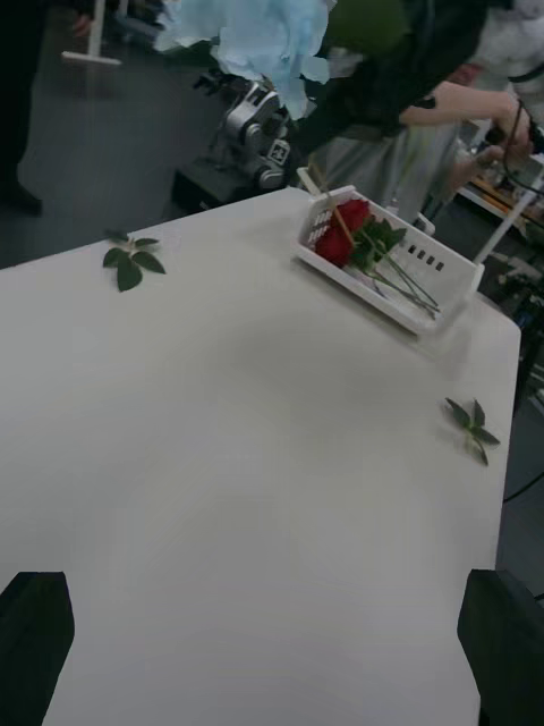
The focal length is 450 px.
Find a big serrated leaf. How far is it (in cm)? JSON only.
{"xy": [146, 261], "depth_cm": 71.5}
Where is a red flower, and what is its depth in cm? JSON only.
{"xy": [334, 245], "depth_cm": 91.4}
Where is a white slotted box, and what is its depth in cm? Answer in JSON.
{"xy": [452, 280], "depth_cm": 102.2}
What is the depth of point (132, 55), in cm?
467.6
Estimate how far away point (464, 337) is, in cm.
96.6
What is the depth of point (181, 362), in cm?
58.9
